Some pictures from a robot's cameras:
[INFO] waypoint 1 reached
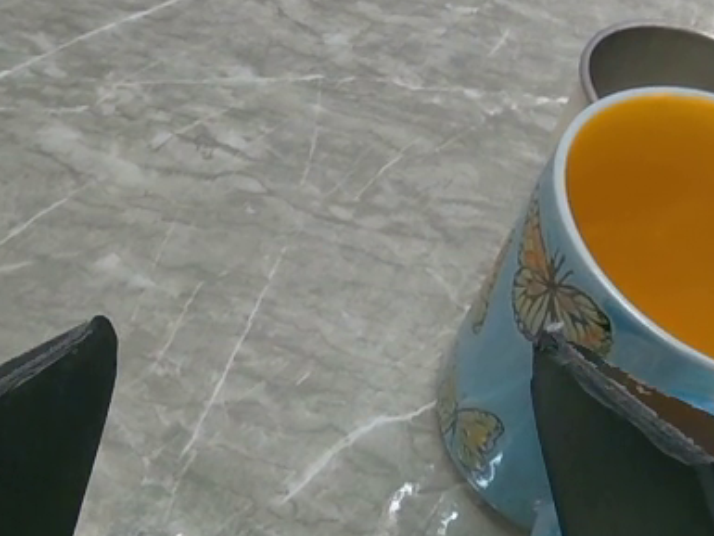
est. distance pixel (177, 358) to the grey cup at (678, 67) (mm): 208
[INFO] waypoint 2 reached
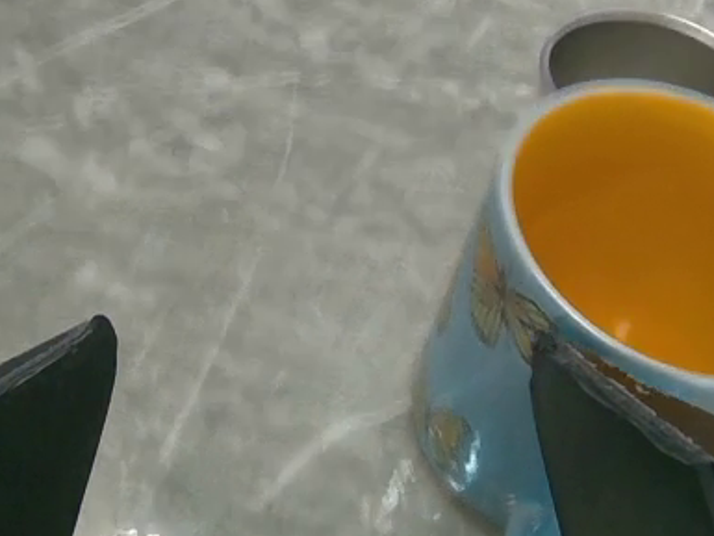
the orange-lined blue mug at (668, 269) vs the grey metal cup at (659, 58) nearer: orange-lined blue mug
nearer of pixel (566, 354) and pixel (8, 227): pixel (566, 354)
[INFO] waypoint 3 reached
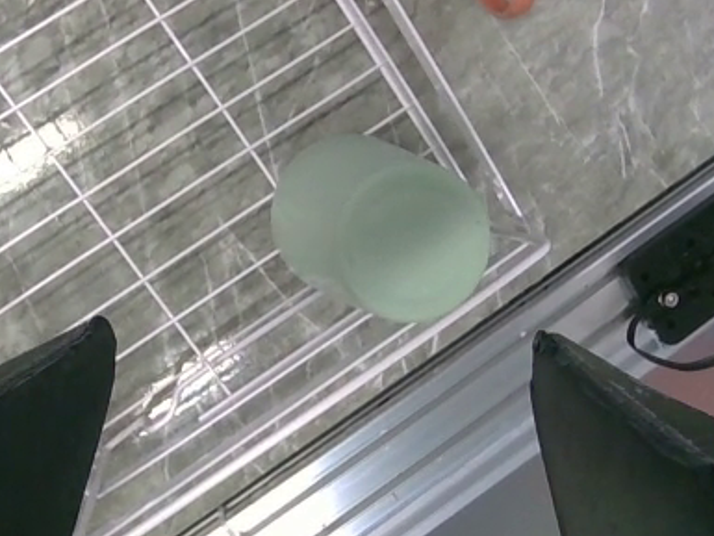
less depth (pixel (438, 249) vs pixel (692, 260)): pixel (438, 249)
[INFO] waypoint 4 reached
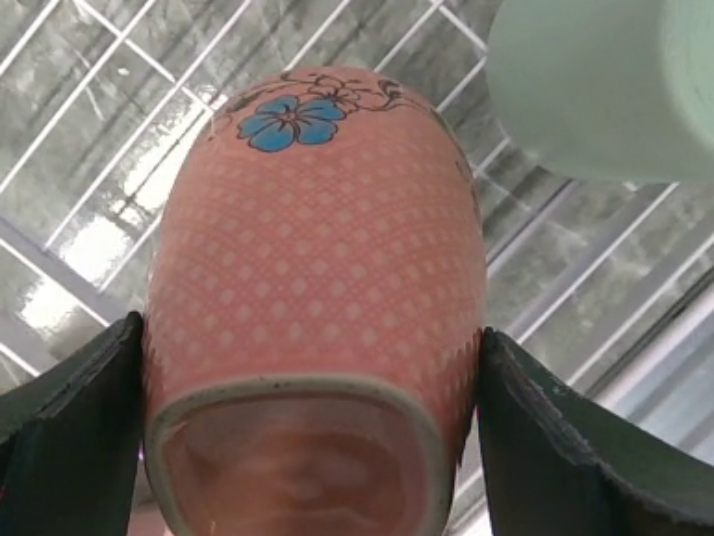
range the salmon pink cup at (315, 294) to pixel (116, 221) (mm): 235
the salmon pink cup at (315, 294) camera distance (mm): 114
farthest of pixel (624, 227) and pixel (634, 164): pixel (624, 227)
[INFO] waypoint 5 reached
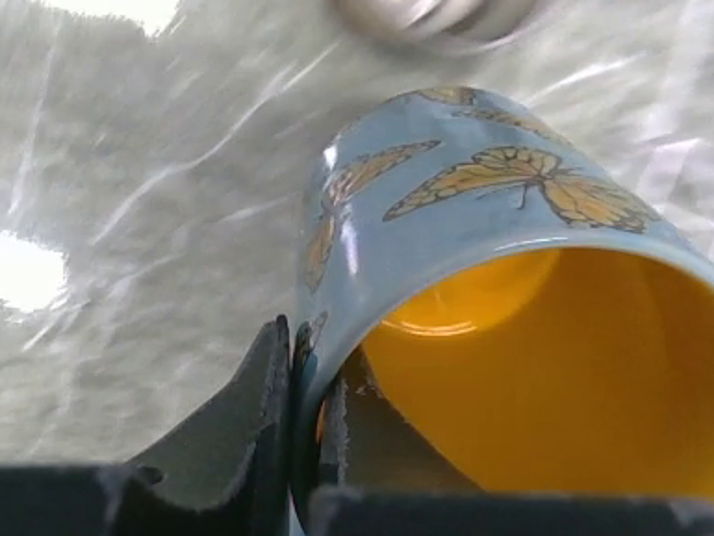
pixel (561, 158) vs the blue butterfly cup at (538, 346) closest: pixel (561, 158)
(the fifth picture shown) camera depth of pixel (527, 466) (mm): 173
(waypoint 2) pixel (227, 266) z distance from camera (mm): 276
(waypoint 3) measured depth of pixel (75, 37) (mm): 396
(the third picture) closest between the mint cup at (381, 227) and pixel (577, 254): mint cup at (381, 227)
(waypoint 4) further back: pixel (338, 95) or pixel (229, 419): pixel (338, 95)
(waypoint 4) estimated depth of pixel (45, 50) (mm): 309
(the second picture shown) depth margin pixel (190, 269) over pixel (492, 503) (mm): 53
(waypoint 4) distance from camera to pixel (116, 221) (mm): 324
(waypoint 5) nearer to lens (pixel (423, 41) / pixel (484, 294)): pixel (484, 294)
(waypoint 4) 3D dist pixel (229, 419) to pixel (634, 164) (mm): 128
